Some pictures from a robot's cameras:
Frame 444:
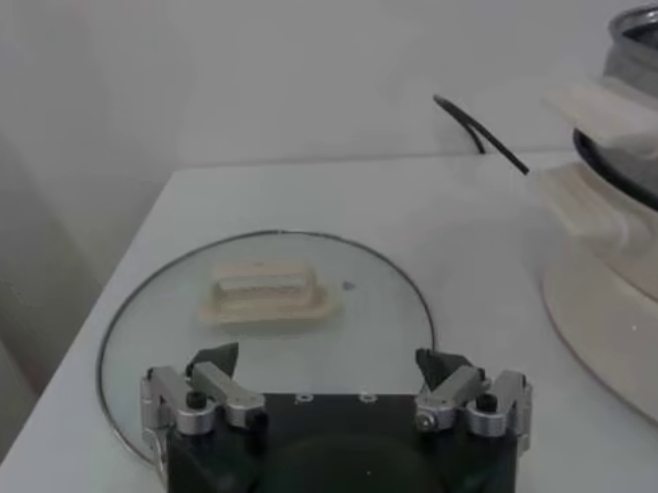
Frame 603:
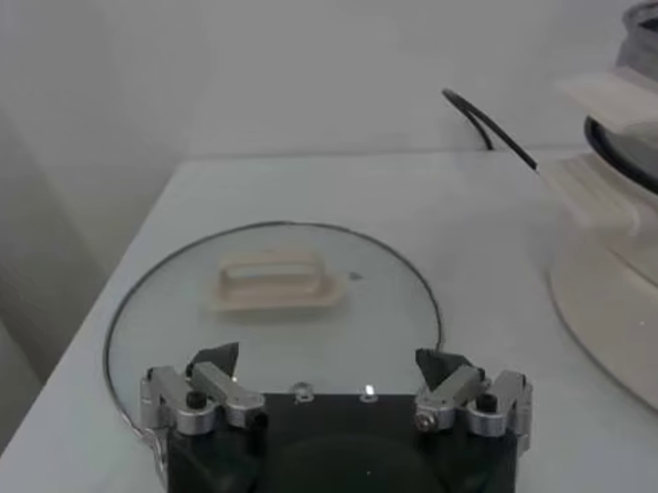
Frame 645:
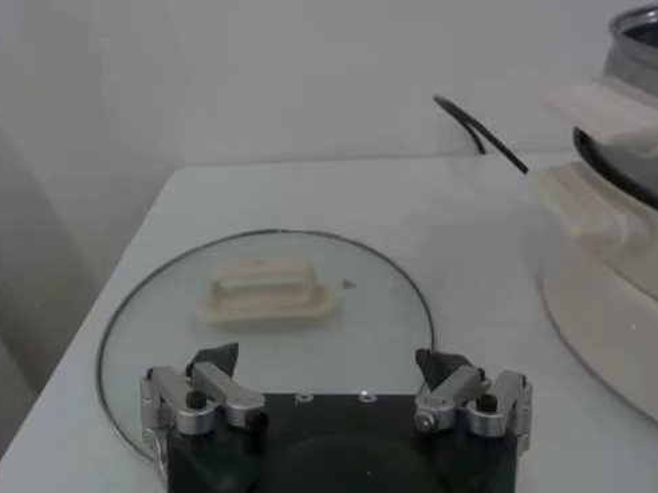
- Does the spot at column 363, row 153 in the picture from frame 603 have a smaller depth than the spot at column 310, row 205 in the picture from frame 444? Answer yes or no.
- No.
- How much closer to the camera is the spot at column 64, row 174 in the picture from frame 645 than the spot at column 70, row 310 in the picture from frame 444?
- 143 millimeters.
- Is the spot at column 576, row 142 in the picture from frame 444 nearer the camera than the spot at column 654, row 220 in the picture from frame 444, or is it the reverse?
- The spot at column 654, row 220 in the picture from frame 444.
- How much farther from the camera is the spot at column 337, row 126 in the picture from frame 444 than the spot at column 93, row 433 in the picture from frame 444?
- Around 310 millimeters.
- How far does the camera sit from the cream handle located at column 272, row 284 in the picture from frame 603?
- Around 363 millimeters.
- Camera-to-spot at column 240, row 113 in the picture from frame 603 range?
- Around 608 millimeters.
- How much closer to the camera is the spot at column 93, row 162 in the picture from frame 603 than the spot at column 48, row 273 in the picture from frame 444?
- 96 millimeters.
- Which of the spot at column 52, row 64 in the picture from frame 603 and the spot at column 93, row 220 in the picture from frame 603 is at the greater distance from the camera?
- The spot at column 93, row 220 in the picture from frame 603.
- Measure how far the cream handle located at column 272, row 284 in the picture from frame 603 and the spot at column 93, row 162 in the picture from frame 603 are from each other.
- Around 440 millimeters.
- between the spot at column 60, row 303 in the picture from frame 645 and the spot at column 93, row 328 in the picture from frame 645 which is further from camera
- The spot at column 60, row 303 in the picture from frame 645.
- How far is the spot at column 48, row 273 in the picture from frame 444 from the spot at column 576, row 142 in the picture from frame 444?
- Around 789 millimeters.
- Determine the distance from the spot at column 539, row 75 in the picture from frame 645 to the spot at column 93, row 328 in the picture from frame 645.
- Around 613 millimeters.
